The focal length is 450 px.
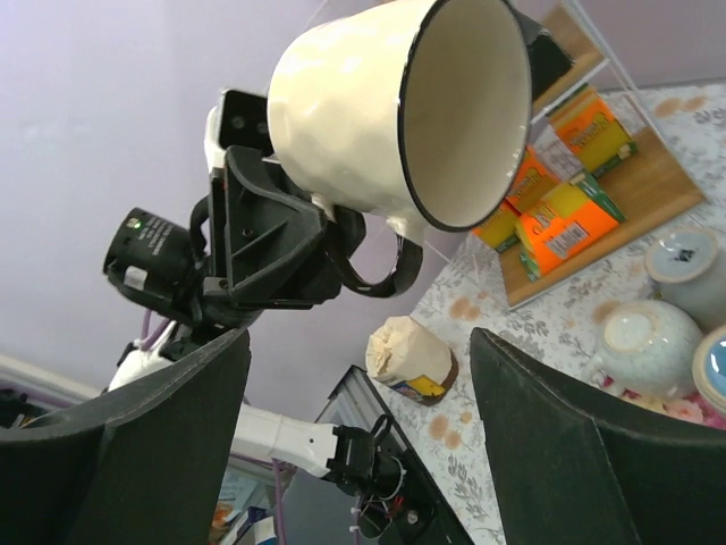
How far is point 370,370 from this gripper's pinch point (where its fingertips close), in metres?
0.595

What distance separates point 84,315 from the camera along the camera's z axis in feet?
2.568

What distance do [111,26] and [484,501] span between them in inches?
33.62

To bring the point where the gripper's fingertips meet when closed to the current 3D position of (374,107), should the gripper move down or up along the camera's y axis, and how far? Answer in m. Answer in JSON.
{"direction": "up", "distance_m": 0.075}

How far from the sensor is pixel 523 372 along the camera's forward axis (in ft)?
0.328

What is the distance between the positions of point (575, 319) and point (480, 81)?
19.98 inches

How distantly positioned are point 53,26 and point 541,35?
26.12 inches

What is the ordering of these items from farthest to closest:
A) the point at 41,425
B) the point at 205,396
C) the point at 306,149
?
1. the point at 306,149
2. the point at 205,396
3. the point at 41,425

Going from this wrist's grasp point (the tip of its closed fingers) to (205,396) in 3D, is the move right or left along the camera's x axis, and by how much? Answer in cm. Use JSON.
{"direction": "left", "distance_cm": 3.7}

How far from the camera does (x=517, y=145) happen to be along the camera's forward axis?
19.5 cm

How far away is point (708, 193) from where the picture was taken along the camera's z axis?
0.556 meters

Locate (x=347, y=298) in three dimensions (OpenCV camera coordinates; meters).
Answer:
(-0.033, 0.042, 0.922)

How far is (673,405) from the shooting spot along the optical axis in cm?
46.1

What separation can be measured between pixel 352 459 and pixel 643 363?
395mm

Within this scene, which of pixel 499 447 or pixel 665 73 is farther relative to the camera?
pixel 665 73

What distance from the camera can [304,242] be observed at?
206 millimetres

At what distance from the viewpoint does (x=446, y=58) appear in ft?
0.606

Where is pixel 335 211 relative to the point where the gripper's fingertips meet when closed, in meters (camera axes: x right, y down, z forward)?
(-0.012, -0.050, 0.063)

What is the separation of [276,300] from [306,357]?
2.325ft

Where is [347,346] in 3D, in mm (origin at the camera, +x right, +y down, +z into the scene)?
(-34, 150, 966)

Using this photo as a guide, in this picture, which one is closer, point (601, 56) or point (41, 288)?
point (601, 56)

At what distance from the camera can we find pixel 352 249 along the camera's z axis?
21.2 cm

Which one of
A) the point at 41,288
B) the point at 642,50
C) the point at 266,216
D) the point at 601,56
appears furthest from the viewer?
the point at 41,288

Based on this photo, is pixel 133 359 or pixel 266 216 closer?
pixel 266 216

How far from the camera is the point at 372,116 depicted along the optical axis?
0.487ft

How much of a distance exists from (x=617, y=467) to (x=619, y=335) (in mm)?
454

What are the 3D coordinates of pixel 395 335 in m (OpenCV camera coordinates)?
(0.050, 0.091, 0.700)
